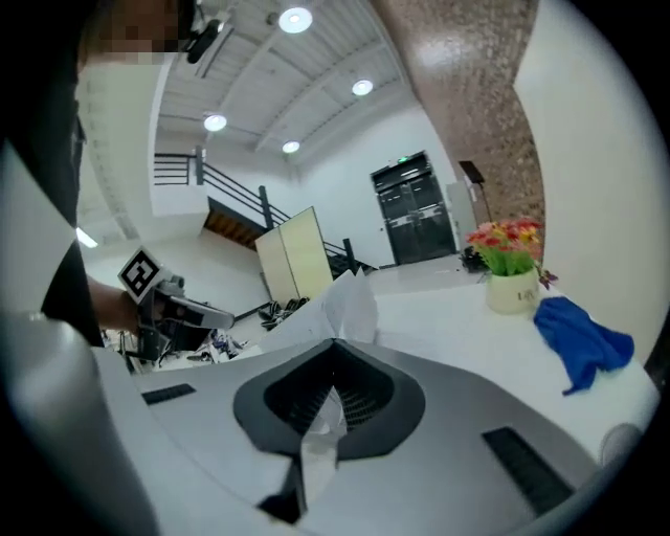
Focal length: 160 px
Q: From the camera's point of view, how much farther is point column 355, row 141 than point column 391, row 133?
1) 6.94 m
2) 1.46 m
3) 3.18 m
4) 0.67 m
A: 4)
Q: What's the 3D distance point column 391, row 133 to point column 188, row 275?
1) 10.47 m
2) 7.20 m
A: 2)
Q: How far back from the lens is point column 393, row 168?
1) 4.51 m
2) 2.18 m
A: 1)
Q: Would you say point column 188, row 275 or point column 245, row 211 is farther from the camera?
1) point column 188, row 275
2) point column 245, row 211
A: 2)
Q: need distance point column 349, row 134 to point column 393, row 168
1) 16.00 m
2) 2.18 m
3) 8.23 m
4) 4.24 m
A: 2)
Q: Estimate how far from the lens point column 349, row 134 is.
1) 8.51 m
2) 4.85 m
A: 2)
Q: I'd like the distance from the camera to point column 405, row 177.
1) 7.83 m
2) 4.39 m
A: 2)
